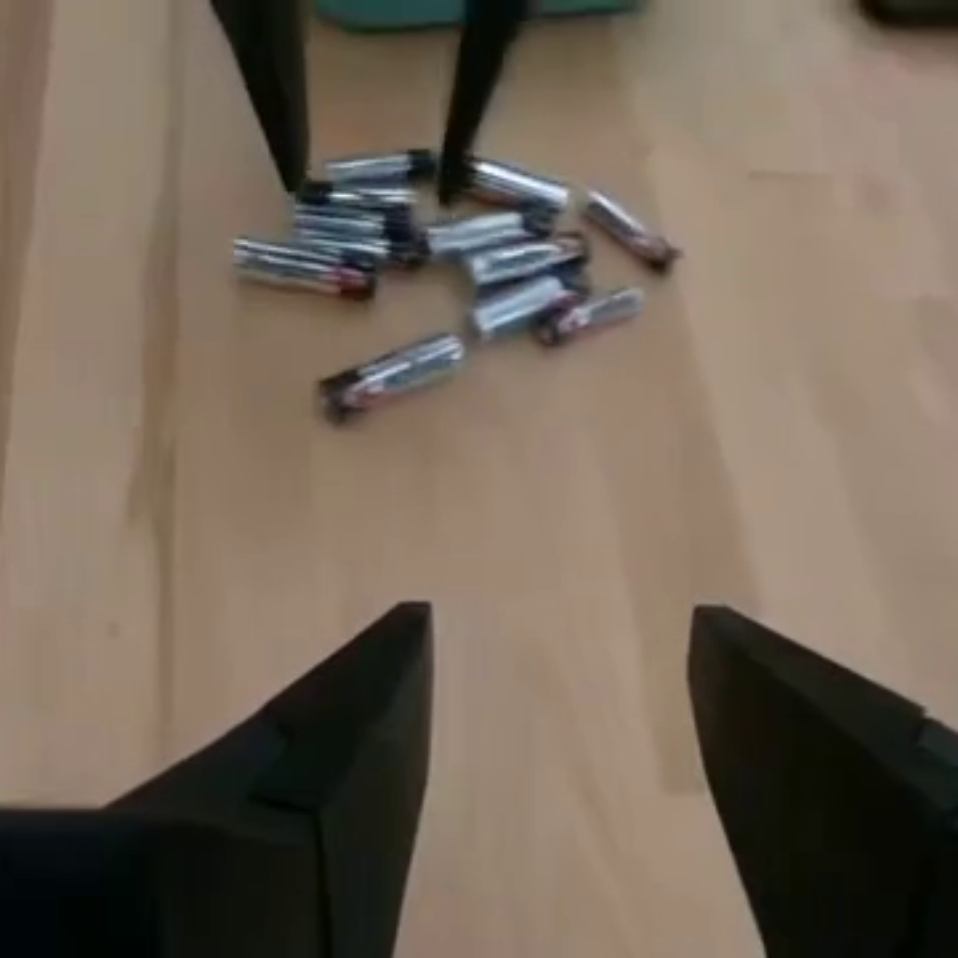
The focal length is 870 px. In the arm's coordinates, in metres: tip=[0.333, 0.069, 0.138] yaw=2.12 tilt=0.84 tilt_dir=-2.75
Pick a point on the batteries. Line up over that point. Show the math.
Batteries: at (493, 232)
Where the gripper would land: (431, 785)
Error right in the image ~ 0.014 m
Error up in the image ~ 0.191 m
Image right, in the arm's axes = (cos(yaw), sin(yaw)) = (cos(2.12), sin(2.12)) = (-0.522, 0.853)
Image up, in the arm's axes = (-sin(yaw), cos(yaw)) = (-0.853, -0.522)
Move = error right * image right + error up * image up = 0.014 * (-0.522, 0.853) + 0.191 * (-0.853, -0.522) = (-0.170, -0.088) m
Target = tip + move = (0.333, 0.069) + (-0.170, -0.088) = (0.163, -0.019) m
Distance to move = sqrt((-0.170)**2 + (-0.088)**2) = 0.191 m
Lined up before the move (within 0.02 m)? 0.191 >= 0.02, so no
